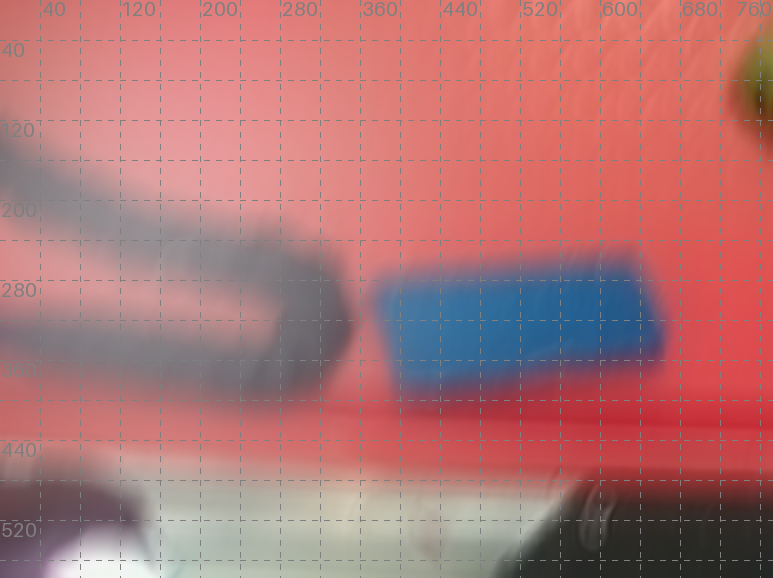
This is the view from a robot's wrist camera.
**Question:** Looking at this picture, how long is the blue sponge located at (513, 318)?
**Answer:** approx. 69 mm

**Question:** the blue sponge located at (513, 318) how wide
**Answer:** approx. 27 mm

